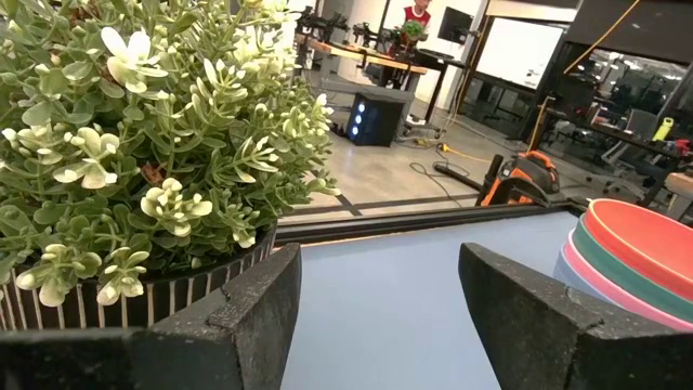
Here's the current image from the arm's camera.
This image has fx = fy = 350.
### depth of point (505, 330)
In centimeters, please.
Its depth is about 8.1cm.

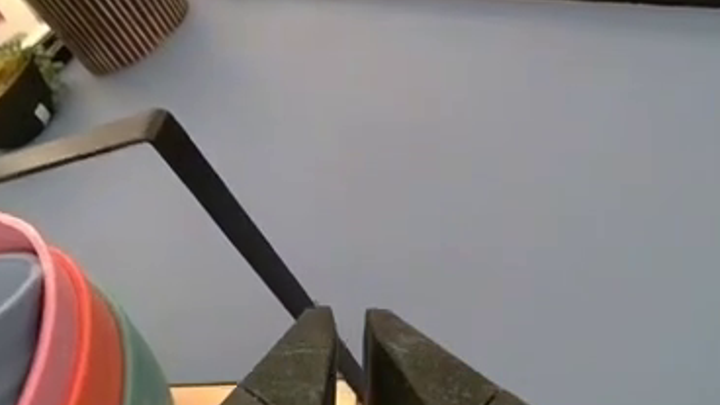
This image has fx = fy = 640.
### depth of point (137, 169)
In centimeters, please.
Its depth is about 49.1cm.

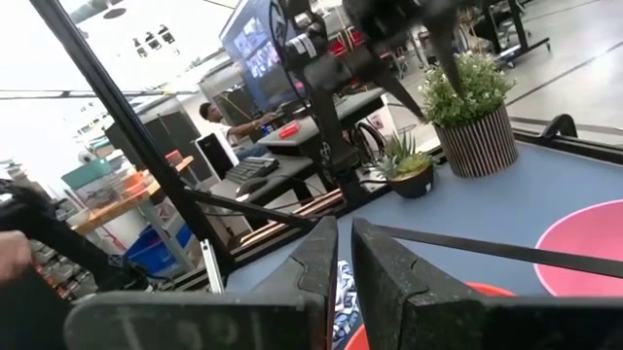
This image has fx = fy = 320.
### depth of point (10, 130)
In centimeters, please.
Its depth is about 306.6cm.

